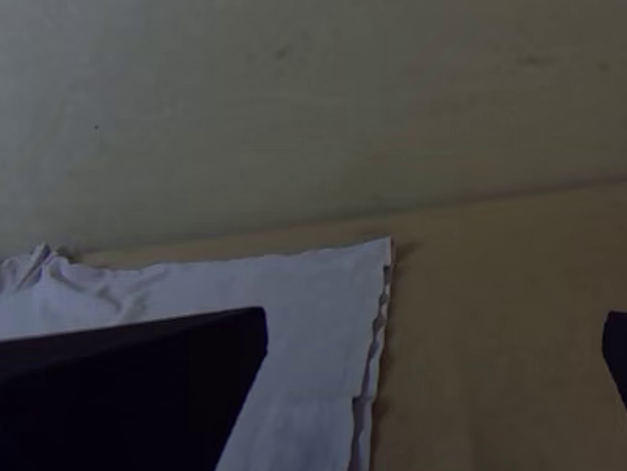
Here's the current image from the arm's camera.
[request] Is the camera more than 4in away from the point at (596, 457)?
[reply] Yes
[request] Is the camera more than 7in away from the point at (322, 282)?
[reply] Yes
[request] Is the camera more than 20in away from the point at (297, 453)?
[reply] No
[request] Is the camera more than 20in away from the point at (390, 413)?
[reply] No
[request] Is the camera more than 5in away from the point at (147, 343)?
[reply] No
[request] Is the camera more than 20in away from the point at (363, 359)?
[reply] No
